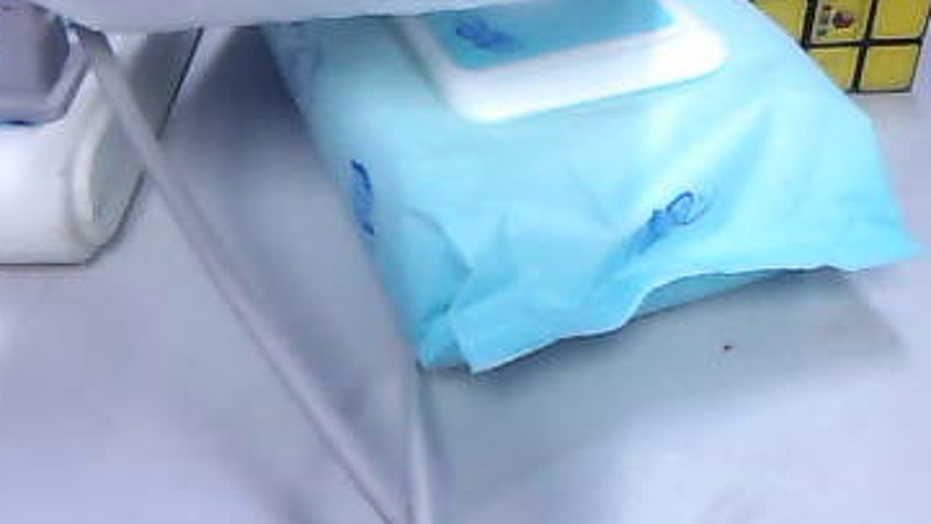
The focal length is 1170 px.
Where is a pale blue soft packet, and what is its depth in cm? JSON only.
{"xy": [524, 233], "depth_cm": 23.7}
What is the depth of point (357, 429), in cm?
25.2
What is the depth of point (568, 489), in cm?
24.1
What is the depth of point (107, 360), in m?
0.265
